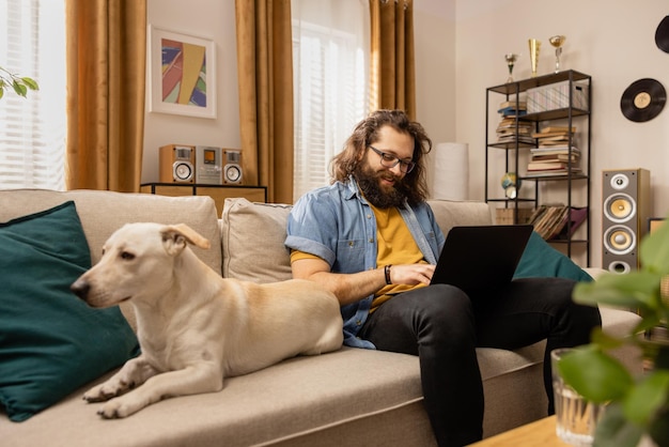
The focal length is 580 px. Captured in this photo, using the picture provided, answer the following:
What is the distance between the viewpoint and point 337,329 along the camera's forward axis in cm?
166

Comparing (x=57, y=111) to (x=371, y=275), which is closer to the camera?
(x=371, y=275)

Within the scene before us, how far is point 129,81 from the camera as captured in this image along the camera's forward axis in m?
3.49

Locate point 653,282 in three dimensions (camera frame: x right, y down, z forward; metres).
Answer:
(0.18, 0.03, 0.33)

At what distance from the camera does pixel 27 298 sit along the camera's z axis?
49.0 inches

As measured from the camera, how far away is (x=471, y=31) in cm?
525

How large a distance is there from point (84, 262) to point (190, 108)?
2.54m

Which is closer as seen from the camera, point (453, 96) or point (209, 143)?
point (209, 143)

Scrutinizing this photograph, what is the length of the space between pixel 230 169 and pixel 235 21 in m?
1.10

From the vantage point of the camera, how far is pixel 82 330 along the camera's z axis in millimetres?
1283

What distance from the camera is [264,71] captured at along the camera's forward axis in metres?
3.94

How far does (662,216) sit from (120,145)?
3.54m

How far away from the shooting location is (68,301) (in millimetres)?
1304

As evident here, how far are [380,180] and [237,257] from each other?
1.95ft

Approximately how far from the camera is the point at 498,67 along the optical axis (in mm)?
4977

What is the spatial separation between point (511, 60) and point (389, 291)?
131 inches

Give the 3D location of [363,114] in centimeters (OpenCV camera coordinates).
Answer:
(24, -88, 466)

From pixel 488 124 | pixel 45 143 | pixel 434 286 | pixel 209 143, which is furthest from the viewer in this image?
pixel 488 124

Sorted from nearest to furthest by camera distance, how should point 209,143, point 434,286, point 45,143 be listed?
point 434,286
point 45,143
point 209,143

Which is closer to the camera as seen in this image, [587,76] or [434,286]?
[434,286]

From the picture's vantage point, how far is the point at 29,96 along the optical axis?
3.29 m

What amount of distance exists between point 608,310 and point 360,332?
113 centimetres

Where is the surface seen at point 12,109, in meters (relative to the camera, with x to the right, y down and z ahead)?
(-1.82, -0.64, 3.25)
